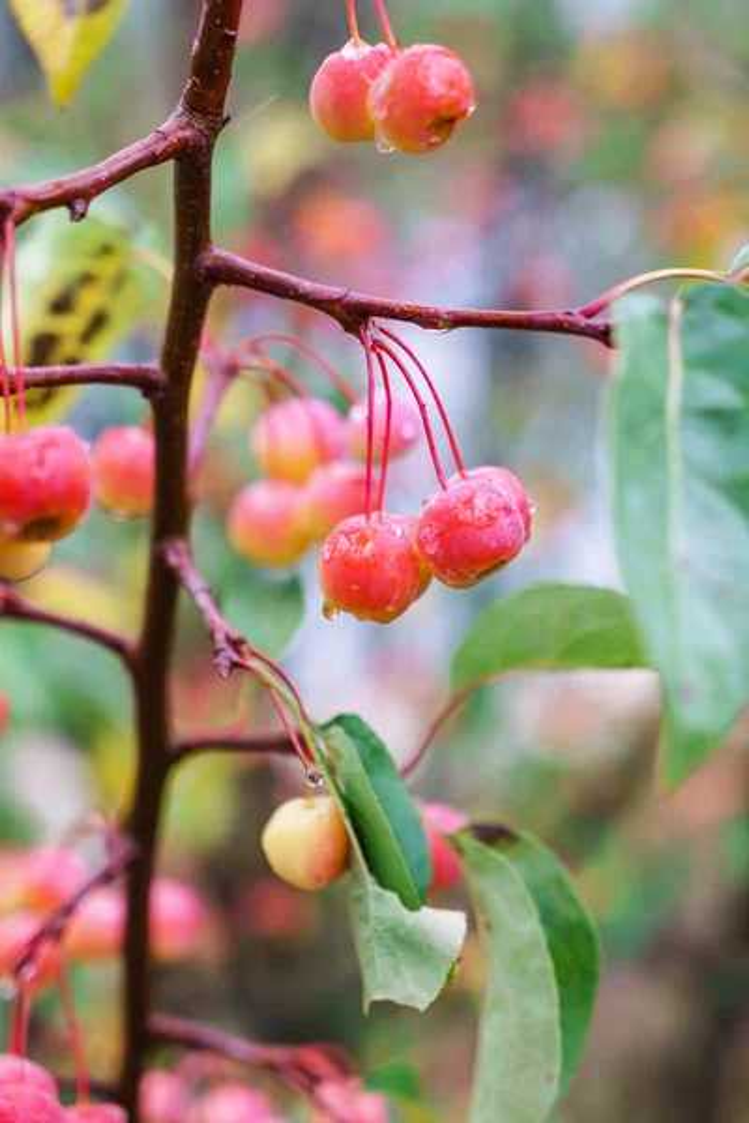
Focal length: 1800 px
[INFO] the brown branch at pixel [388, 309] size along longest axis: 5.3 centimetres.
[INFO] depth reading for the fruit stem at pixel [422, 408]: 23.5 centimetres.
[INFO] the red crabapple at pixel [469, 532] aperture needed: 1.4 centimetres.
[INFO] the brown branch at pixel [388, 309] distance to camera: 22.6 centimetres.
